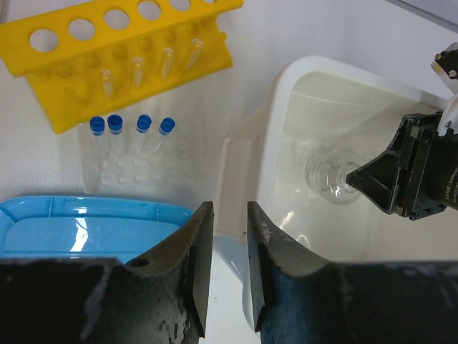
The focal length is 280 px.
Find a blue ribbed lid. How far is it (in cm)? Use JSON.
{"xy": [97, 122], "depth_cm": 25.6}
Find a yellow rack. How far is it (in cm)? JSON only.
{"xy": [136, 68], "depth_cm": 26.7}
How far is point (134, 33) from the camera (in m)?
0.256
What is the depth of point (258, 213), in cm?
12.1
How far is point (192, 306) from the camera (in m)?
0.071
